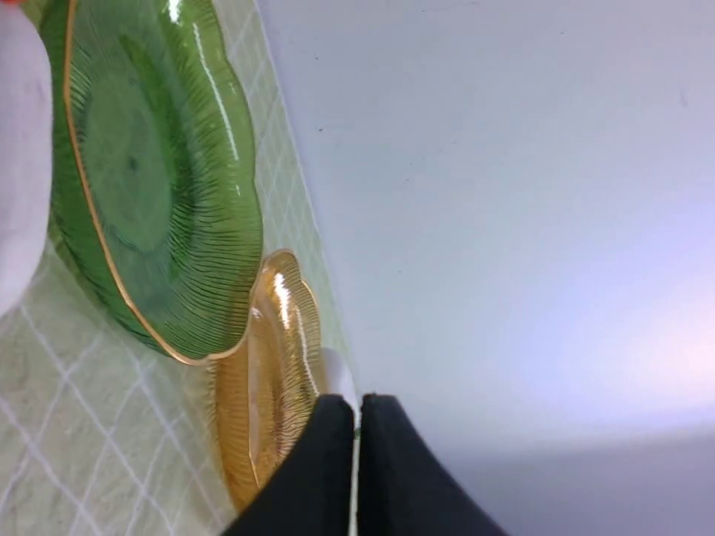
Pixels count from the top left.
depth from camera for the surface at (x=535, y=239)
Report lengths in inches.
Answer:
Close to 35.5 in.
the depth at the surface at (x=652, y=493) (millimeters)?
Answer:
About 1229 mm from the camera.
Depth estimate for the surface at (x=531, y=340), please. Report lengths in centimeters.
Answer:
101.7 cm, roughly.
